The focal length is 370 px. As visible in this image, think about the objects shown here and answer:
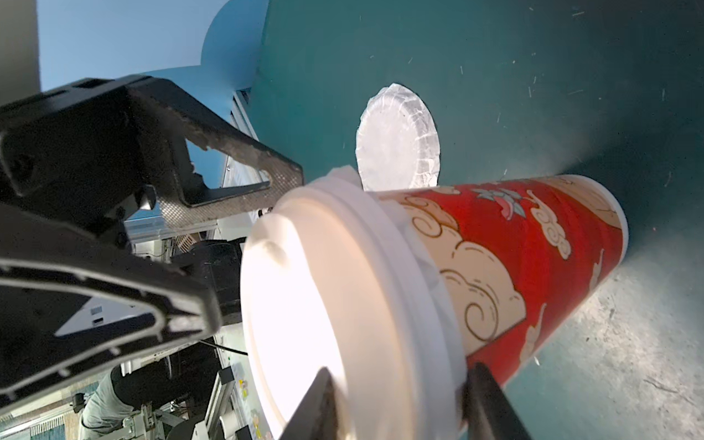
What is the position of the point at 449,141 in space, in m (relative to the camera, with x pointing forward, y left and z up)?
(0.277, -0.076, 0.057)

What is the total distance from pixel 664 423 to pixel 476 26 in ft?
0.798

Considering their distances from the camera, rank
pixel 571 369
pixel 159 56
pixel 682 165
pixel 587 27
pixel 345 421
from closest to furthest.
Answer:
1. pixel 345 421
2. pixel 682 165
3. pixel 587 27
4. pixel 571 369
5. pixel 159 56

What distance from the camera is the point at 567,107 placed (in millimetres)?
200

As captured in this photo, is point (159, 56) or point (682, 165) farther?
point (159, 56)

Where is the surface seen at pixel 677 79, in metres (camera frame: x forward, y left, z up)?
(0.155, -0.155, 0.062)

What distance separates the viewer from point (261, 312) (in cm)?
11.7

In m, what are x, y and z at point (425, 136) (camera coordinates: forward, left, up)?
(0.295, -0.061, 0.064)

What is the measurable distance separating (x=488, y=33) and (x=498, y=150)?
7.4cm

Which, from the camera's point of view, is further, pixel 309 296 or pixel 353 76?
pixel 353 76

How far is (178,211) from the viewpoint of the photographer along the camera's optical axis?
0.166 m

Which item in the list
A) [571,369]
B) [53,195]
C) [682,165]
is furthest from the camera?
[571,369]

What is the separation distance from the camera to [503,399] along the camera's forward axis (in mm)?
82

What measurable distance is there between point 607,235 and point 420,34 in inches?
7.87

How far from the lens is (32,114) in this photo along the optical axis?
123mm

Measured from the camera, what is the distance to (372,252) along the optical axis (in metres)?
0.087

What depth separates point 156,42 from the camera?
20.95 inches

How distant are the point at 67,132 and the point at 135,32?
0.479 m

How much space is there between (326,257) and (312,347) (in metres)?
0.022

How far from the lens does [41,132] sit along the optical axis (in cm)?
12.3

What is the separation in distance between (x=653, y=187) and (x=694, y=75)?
5.2 cm

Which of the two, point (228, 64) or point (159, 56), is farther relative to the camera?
point (228, 64)

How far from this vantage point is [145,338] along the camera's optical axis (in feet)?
0.330
